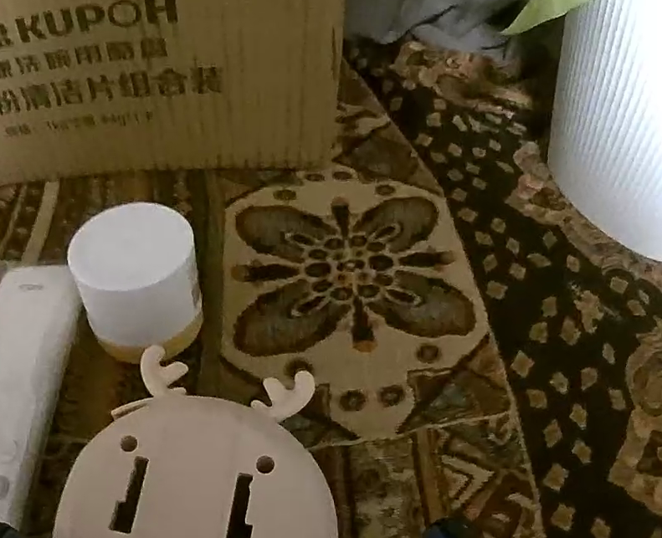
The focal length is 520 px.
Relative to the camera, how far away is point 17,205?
0.216 m

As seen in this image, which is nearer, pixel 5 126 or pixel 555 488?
pixel 555 488

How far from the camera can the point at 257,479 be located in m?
0.108

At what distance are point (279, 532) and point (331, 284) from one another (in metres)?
0.109

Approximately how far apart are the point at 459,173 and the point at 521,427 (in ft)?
0.461

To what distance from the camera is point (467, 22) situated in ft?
1.100

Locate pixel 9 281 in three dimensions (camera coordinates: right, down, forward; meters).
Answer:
(-0.119, 0.000, 0.167)

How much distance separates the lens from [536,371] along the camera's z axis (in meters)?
0.182

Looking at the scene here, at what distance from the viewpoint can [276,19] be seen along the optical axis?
182 millimetres

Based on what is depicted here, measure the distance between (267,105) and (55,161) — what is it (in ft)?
0.341

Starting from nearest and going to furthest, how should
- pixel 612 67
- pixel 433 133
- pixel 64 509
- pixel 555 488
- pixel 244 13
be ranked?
pixel 64 509 < pixel 555 488 < pixel 244 13 < pixel 612 67 < pixel 433 133

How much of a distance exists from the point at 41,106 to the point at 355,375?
0.569 ft

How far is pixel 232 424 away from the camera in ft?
0.381

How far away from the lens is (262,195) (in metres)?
0.230

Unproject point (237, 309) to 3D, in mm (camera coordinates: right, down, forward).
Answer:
(-34, 15, 183)

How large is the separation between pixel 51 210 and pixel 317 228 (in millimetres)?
122

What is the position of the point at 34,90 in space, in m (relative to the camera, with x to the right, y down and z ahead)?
(-0.120, -0.084, 0.187)

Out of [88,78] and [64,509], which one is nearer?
[64,509]

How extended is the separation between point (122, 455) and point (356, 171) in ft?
0.594

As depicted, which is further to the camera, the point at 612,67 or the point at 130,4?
the point at 612,67

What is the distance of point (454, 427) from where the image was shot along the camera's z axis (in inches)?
6.34

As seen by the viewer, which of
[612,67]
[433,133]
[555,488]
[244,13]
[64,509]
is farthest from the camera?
[433,133]

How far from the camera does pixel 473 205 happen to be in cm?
24.4
